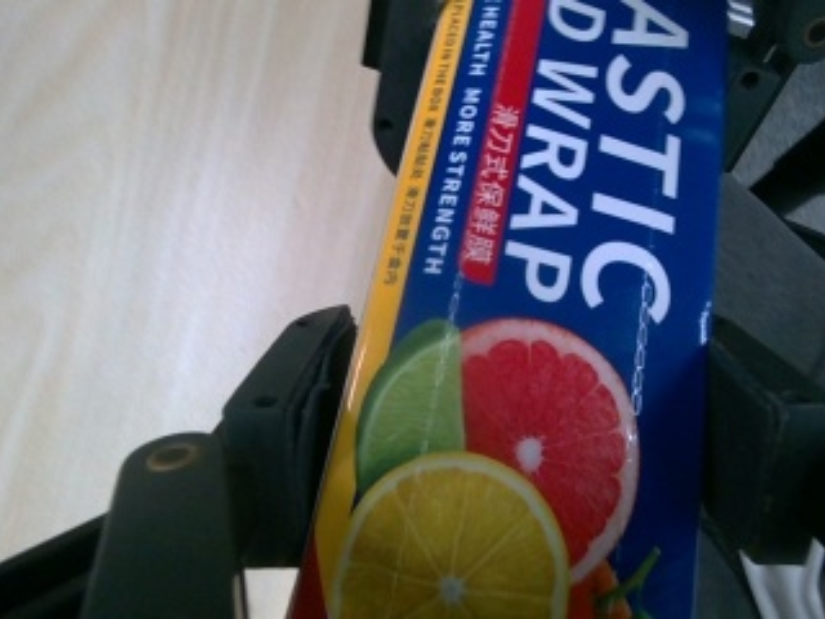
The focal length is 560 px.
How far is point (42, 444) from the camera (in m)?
0.173
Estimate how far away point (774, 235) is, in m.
0.356
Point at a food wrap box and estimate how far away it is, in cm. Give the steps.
Location: (514, 483)
Edge pixels: (370, 300), (709, 320)
Size in pixels = sqrt((709 - 370)^2 + (320 - 300)^2) = 340 px
Real size ≈ 4.5 cm
Depth = focal length * real size / size in pixels = 560 * 4.5 / 340 = 7.4 cm
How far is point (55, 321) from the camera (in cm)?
18.1
